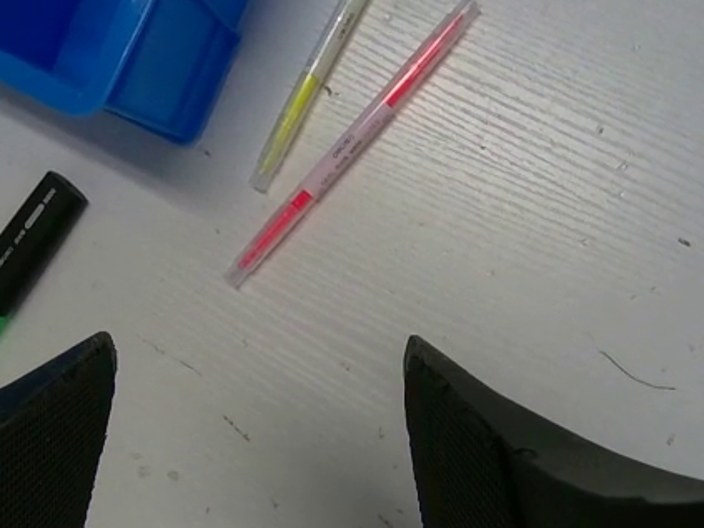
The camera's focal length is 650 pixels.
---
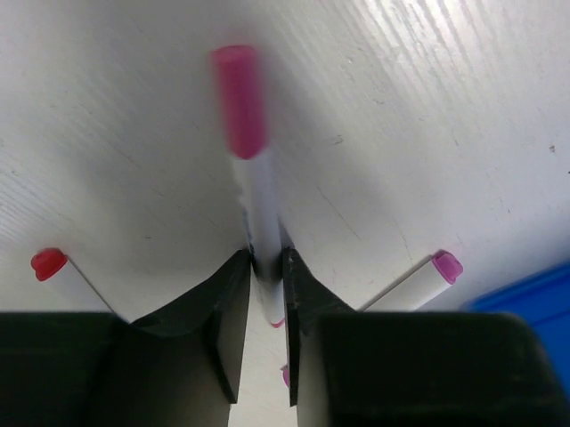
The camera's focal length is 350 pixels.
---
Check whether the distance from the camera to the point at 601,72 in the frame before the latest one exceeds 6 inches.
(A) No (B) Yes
B
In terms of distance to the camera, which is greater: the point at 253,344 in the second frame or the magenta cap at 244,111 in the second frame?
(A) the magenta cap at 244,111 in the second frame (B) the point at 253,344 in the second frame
B
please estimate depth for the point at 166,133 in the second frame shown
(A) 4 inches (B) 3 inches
A
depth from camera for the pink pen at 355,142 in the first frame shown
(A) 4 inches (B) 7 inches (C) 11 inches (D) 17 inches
C
